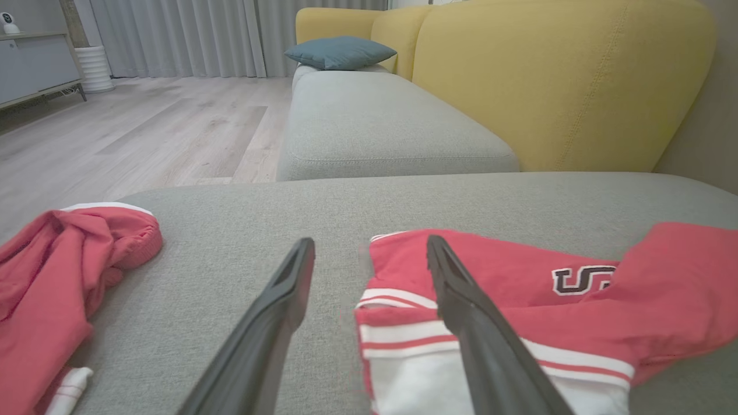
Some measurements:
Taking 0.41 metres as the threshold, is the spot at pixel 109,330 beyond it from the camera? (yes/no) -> no
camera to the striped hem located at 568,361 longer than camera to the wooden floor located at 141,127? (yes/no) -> no
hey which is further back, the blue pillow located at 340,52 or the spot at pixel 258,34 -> the spot at pixel 258,34
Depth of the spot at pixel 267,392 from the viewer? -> 0.06 metres
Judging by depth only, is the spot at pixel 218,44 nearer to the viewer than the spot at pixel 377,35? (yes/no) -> no
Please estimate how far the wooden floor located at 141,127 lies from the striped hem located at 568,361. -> 2.23 metres
